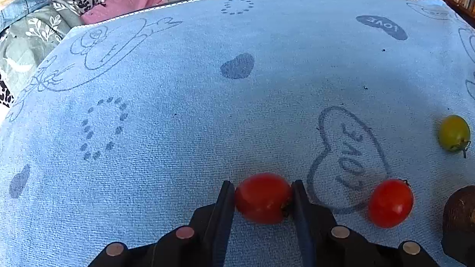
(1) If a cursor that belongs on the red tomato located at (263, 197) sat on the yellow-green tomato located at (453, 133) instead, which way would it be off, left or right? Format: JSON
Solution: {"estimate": "right"}
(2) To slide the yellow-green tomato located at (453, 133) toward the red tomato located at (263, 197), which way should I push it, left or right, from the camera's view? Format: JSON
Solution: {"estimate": "left"}
